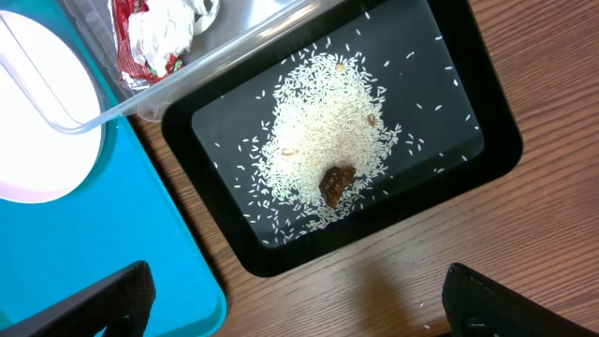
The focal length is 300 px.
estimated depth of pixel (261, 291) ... 34.6 centimeters
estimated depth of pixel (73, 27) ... 28.2 centimeters
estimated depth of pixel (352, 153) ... 29.7 centimeters
